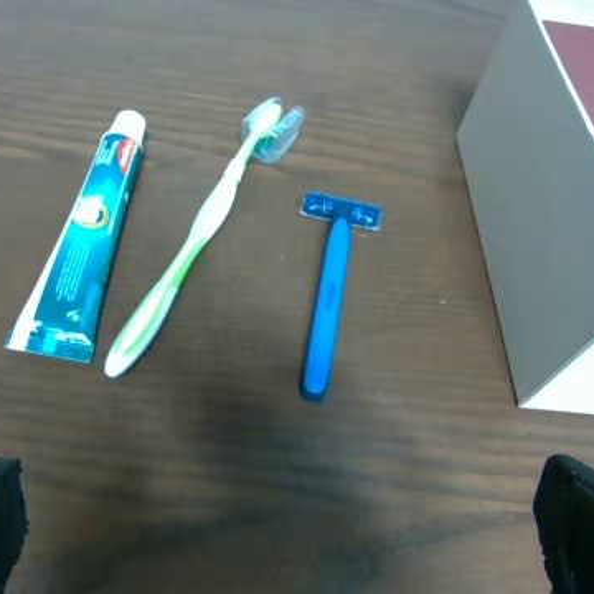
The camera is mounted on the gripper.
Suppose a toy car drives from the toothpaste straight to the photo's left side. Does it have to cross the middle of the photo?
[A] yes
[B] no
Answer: [B] no
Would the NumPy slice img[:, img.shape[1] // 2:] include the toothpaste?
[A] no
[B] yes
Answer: [A] no
